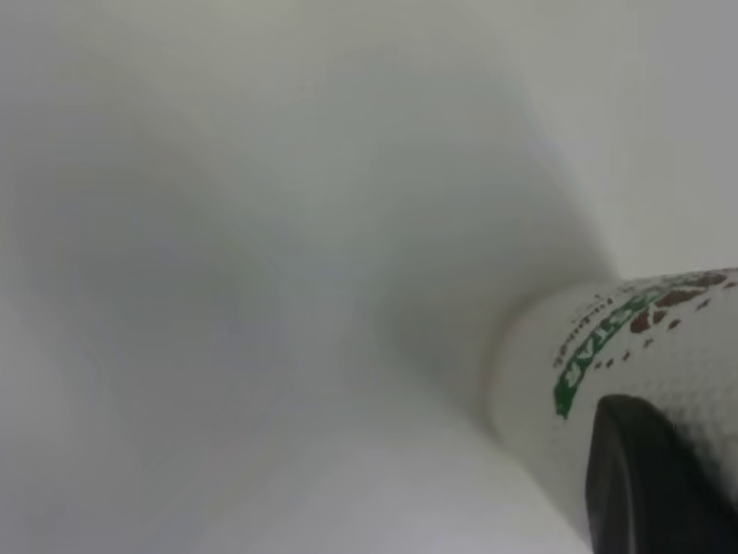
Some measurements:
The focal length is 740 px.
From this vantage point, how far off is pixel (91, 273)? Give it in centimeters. 20.8 centimeters
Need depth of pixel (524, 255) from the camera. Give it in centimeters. 23.4 centimeters
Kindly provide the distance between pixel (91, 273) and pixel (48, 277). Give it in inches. 0.4 inches
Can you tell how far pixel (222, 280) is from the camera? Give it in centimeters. 21.5 centimeters
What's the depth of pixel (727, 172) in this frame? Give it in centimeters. 24.9 centimeters
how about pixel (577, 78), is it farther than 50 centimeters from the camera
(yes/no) no
